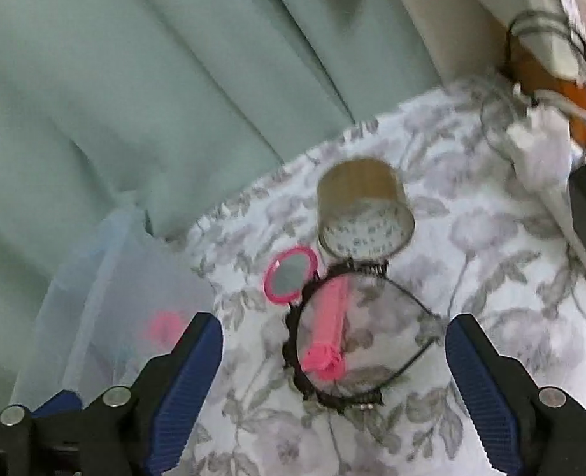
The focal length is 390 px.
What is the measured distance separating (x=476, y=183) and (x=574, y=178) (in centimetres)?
14.9

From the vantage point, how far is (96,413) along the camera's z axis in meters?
0.072

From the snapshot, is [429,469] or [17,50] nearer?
[429,469]

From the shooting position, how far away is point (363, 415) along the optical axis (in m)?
0.266

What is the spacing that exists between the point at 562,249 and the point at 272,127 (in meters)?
0.355

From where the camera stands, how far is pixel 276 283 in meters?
0.418

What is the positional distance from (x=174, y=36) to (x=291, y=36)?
13.7 centimetres

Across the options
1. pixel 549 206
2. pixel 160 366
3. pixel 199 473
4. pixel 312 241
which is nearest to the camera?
pixel 160 366

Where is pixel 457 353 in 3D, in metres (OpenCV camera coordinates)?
(0.045, 0.033, 0.101)

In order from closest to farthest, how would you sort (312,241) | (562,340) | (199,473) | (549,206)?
(562,340), (549,206), (199,473), (312,241)

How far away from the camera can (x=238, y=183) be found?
554mm

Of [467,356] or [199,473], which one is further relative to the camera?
[199,473]

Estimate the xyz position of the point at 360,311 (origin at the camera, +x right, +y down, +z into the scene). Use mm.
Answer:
(57, 62, 327)

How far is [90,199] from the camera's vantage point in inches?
21.72

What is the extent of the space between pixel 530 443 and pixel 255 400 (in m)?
0.312

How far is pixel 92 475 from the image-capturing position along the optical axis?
56 mm

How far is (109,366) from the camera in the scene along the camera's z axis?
30.5cm

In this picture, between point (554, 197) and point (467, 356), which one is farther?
point (554, 197)

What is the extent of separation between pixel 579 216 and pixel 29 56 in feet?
1.909

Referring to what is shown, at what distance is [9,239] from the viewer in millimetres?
486

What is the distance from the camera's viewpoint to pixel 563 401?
2.55 inches

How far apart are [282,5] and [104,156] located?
12.94 inches

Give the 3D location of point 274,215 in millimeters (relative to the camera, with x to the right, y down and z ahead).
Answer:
(-23, -28, 496)
